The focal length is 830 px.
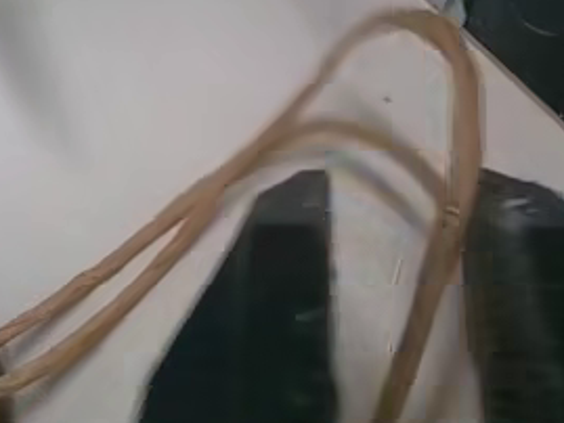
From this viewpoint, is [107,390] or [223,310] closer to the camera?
[223,310]

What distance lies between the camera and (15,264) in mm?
159

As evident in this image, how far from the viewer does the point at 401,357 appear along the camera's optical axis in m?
0.12

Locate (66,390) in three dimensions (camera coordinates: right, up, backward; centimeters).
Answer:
(-3.5, -2.9, -13.9)

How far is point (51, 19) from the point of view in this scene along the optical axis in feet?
0.64

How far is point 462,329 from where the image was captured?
0.12 m

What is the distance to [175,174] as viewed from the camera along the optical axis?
15.5 centimetres

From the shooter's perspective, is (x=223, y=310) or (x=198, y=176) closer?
(x=223, y=310)

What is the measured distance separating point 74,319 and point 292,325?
8.2 centimetres

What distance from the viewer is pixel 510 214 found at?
0.09 metres

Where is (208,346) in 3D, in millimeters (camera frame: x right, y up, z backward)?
(-6, -12, -73)

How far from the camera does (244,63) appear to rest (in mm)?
164

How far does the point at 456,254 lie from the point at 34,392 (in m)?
0.07

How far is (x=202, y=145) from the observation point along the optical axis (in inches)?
6.17

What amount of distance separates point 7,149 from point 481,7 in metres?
0.24

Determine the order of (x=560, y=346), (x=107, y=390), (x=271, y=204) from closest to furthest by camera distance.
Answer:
(x=560, y=346)
(x=271, y=204)
(x=107, y=390)

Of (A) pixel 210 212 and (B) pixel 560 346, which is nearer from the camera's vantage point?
(B) pixel 560 346

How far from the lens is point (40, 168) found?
17.1cm

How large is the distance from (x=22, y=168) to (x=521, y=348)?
125 millimetres

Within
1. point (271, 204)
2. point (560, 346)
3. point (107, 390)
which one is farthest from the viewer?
point (107, 390)

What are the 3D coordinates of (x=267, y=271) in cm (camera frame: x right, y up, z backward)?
(-0.1, -0.5, -7.9)

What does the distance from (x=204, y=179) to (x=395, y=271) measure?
0.140 ft

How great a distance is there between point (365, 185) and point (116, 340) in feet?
0.16
